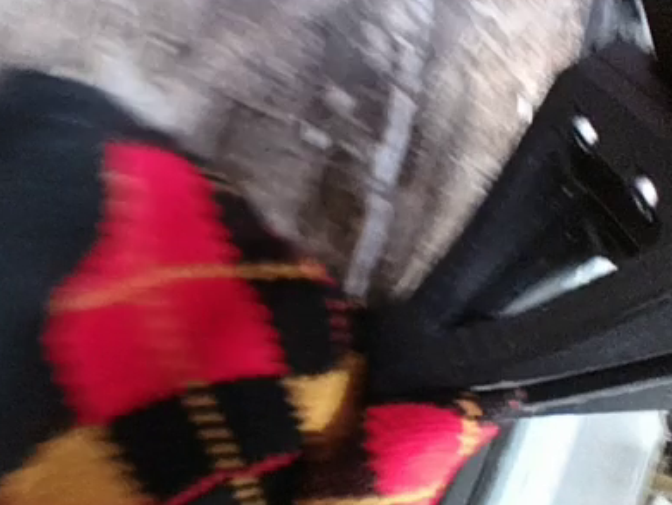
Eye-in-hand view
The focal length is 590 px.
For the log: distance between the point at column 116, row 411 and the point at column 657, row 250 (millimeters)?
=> 82 mm
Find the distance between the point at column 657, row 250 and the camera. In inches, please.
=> 3.2 in
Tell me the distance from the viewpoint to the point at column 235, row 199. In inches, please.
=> 3.7 in
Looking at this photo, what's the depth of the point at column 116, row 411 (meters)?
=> 0.073 m
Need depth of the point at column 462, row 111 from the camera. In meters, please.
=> 0.165 m
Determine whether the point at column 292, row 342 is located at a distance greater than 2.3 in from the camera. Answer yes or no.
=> yes
